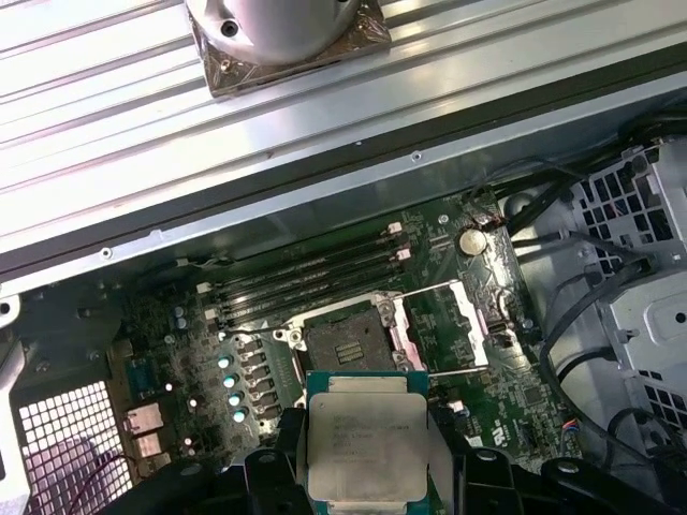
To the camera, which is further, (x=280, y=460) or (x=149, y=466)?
(x=149, y=466)

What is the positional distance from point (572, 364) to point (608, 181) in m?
0.136

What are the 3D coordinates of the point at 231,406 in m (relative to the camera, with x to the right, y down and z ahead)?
(-0.082, 0.108, 0.319)

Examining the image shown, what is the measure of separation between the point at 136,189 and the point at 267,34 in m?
0.166

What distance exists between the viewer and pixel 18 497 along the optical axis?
188 millimetres

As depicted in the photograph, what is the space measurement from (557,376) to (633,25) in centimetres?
29.4

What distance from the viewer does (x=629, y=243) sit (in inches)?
11.35

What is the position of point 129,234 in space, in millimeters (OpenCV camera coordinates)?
(-90, -12, 180)

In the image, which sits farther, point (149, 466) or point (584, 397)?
point (584, 397)

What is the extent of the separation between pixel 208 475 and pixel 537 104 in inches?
7.22

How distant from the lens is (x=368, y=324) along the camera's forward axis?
1.046 ft

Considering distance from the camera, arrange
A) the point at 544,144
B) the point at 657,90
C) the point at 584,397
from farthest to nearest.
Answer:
1. the point at 584,397
2. the point at 544,144
3. the point at 657,90

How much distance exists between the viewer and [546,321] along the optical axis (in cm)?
33.1

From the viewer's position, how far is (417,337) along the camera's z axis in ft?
1.053

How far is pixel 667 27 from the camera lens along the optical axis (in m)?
0.348

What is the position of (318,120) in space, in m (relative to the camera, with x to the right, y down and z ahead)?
(-0.019, -0.120, 0.361)

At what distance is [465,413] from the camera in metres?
0.308

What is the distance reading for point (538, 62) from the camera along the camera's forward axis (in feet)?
1.158

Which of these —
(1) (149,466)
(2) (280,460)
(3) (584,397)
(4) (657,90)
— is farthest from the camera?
(3) (584,397)

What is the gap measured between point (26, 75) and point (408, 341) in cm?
39.3

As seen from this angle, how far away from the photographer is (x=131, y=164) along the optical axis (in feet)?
1.188

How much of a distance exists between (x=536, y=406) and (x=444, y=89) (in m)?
0.263

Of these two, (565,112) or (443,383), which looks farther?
(443,383)
